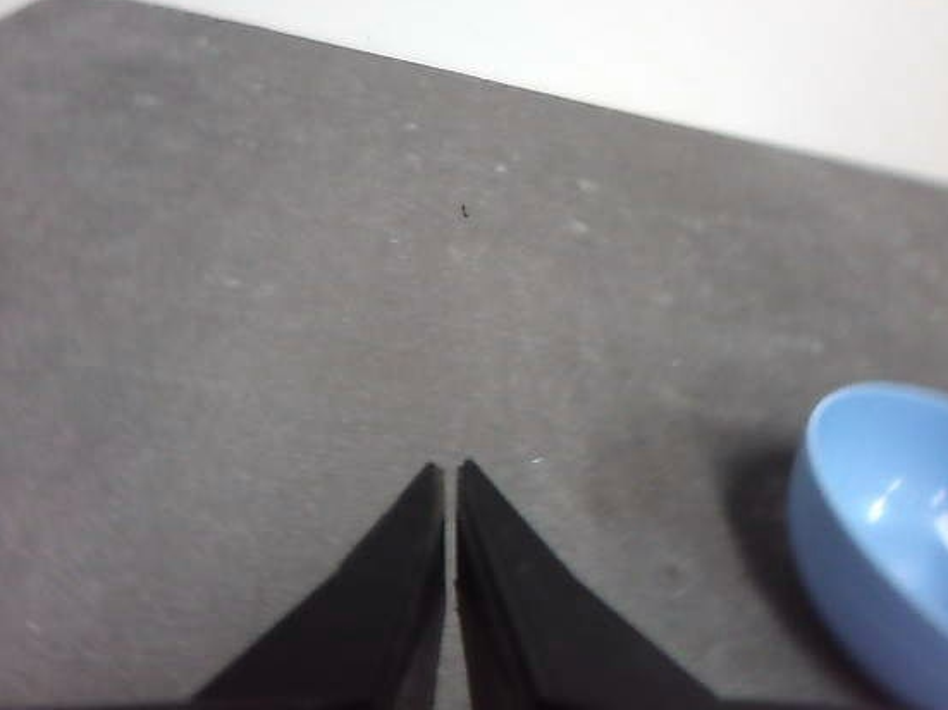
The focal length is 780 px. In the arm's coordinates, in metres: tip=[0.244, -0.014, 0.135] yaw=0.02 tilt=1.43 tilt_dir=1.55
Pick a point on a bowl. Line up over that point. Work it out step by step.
Bowl: at (904, 528)
Spot straight below the gripper: below the image
Error right in the image ≈ 0.204 m
Error up in the image ≈ 0.129 m
Image right, in the arm's axes = (cos(yaw), sin(yaw)) = (cos(0.02), sin(0.02)) = (1.000, 0.020)
Image up, in the arm's axes = (-sin(yaw), cos(yaw)) = (-0.020, 1.000)
Move = error right × image right + error up × image up = 0.204 × (1.000, 0.020) + 0.129 × (-0.020, 1.000) = (0.201, 0.133) m
Goal = tip + move = (0.244, -0.014) + (0.201, 0.133) = (0.445, 0.119) m
Length of the move = √(0.201² + 0.133²) = 0.241 m
Already lined up (within 0.02 m)? 0.241 ≥ 0.02, so no
